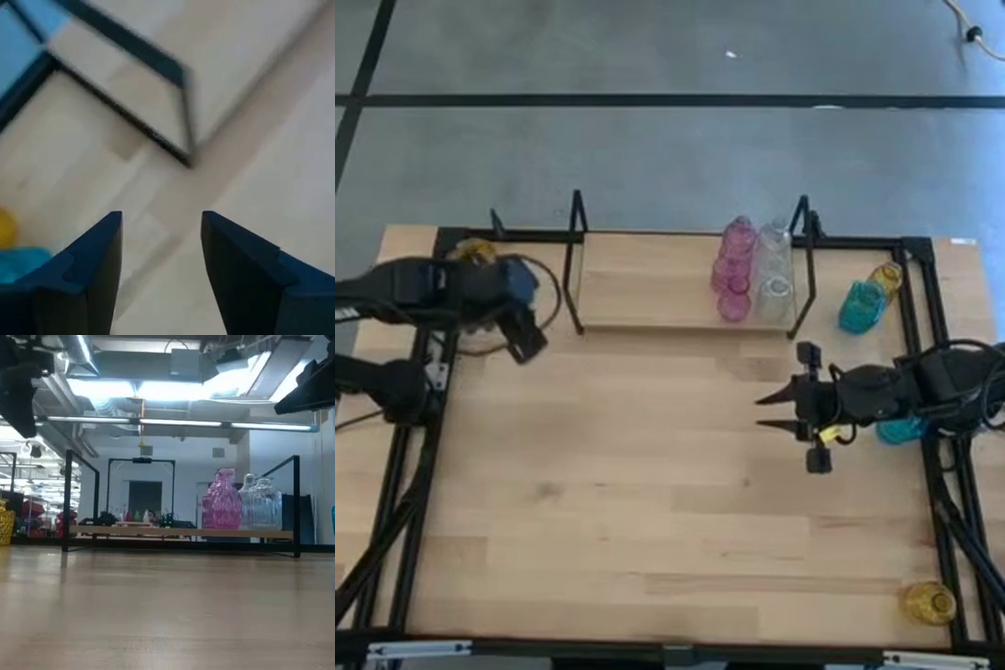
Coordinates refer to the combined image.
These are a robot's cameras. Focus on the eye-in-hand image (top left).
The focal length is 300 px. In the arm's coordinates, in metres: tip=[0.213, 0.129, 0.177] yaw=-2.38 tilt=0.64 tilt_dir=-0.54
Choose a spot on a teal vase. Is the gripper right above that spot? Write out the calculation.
Teal vase: at (0, 265)
Where the gripper would land: (183, 241)
Gap right in the image ≈ -0.139 m
Gap up in the image ≈ -0.020 m
Image right, in the arm's axes = (cos(yaw), sin(yaw)) = (cos(-2.38), sin(-2.38)) = (-0.724, -0.690)
Image up, in the arm's axes = (-sin(yaw), cos(yaw)) = (0.690, -0.724)
Move = gap right · image right + gap up · image up = -0.139 · (-0.724, -0.690) + (-0.020) · (0.690, -0.724) = (0.087, 0.110) m
New position = tip + move = (0.213, 0.129) + (0.087, 0.110) = (0.300, 0.239) m
Length of the move = √(0.087² + 0.110²) = 0.140 m
Lined up (within 0.02 m)? 0.140 ≥ 0.02, so no
